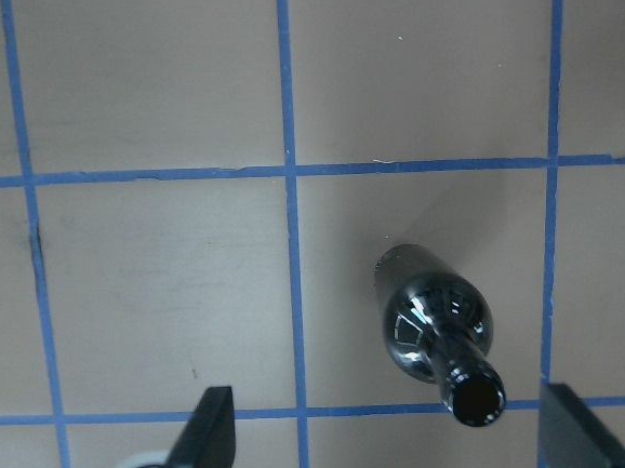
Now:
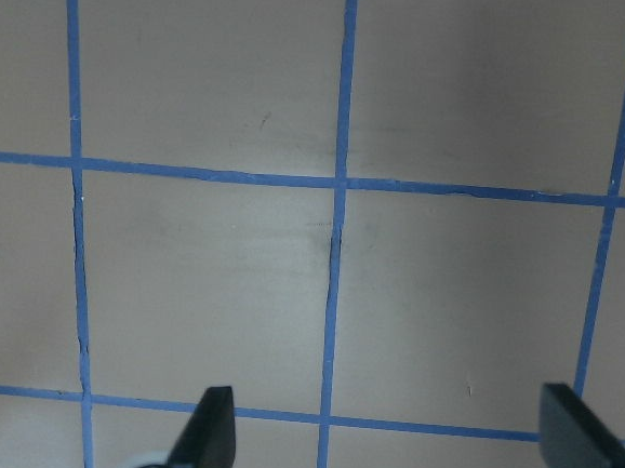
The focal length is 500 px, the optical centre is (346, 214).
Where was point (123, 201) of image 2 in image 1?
out of view
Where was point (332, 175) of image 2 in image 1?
[19, 173]
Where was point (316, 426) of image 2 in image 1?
[52, 426]
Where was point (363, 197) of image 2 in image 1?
[53, 192]
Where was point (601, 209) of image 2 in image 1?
[283, 178]
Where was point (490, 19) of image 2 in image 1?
[140, 9]
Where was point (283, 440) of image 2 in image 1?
[23, 445]
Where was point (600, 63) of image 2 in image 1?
[251, 40]
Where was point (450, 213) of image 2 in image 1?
[139, 198]
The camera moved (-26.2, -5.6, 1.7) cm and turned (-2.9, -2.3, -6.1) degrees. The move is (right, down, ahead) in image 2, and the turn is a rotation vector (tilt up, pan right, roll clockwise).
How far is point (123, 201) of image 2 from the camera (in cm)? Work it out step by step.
Same point in image 1: out of view, so can't triangulate
Depth by eye: about 46.1 cm
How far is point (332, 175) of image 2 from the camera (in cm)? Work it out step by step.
Same point in image 1: (19, 173)
Lens distortion: small
Without the rotation = (19, 173) rotated by (2.9, 2.3, 6.1) degrees = (52, 116)
Shift in x = 52 - 332 = -280 px
Pixels from centre = 52 - 346 = -294 px
Depth = (focal length * move right - pixels from centre * move ahead) / shift = (500 * (-26.2) - (-294) * 1.7) / (-280) = (-13100 - (-499.8)) / (-280) = -12600.2 / (-280) = 45.0 cm
